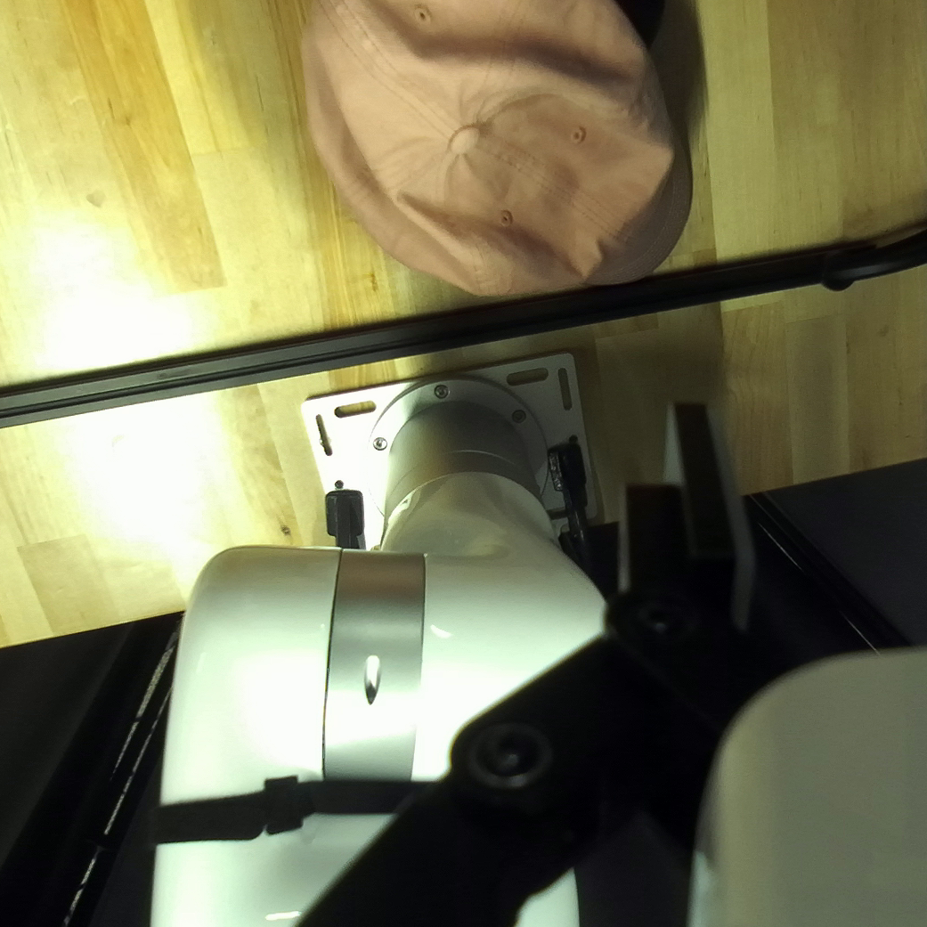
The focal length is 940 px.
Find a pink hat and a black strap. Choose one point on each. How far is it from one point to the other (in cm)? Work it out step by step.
Pink hat: pixel (491, 132), depth: about 45.7 cm
Black strap: pixel (213, 820), depth: about 33.8 cm
Difference in the image plane: about 30.6 cm
Depth difference = 45.7 - 33.8 = 11.9 cm
Straight-line distance = sqrt(difference in the image plane^2 + depth difference^2) = sqrt(30.6^2 + 11.9^2) = 32.8 cm
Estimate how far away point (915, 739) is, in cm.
7.0
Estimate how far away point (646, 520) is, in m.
0.126
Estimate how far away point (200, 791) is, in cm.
34.1
